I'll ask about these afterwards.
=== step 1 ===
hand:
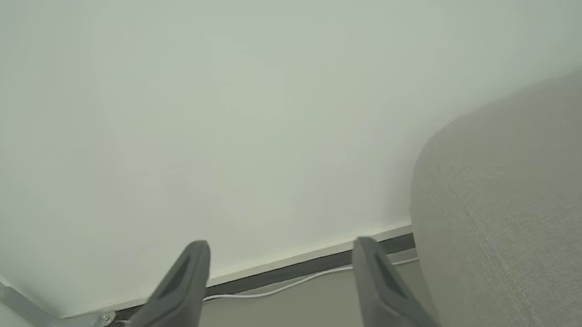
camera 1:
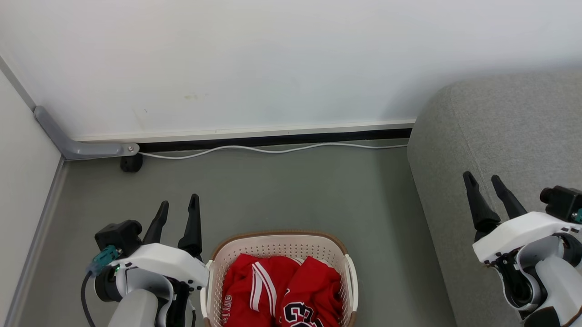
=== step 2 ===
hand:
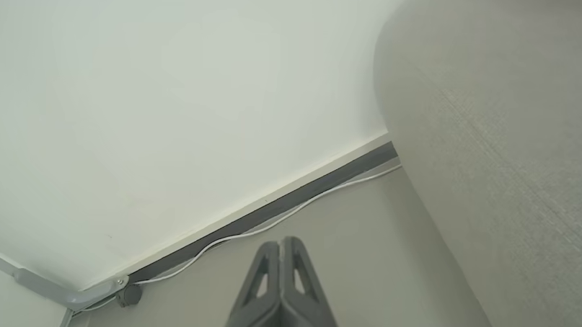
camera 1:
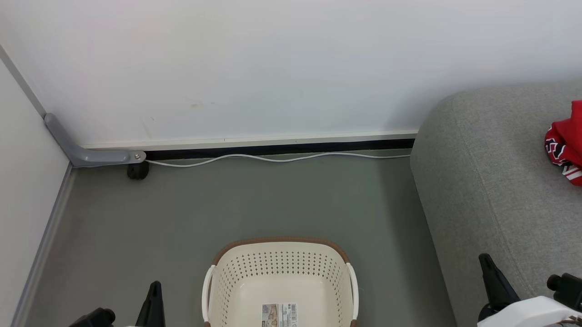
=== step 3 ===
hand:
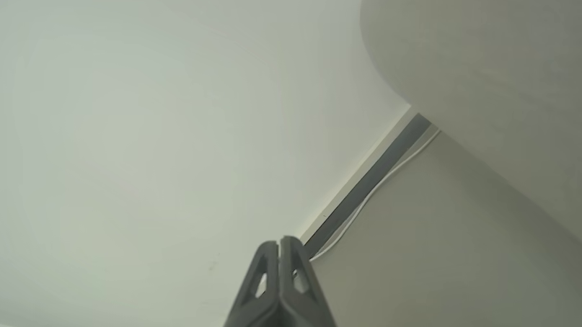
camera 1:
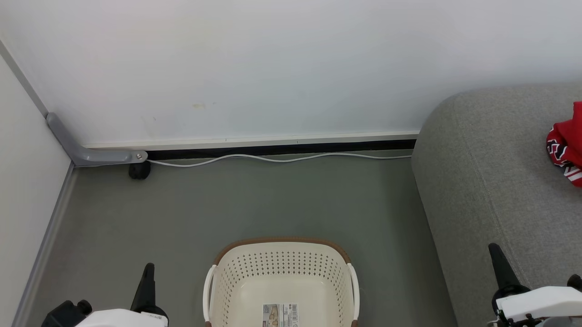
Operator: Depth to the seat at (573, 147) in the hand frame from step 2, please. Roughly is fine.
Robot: 0.20 m, roughly.
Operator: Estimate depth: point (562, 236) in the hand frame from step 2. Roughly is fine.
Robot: Roughly 0.18 m from the viewpoint.
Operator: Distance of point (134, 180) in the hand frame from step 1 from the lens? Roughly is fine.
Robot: Roughly 0.68 m from the viewpoint.
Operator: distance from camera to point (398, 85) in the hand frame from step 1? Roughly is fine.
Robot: Its depth is about 0.59 m.
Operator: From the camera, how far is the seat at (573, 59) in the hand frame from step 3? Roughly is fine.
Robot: Maybe 0.19 m.
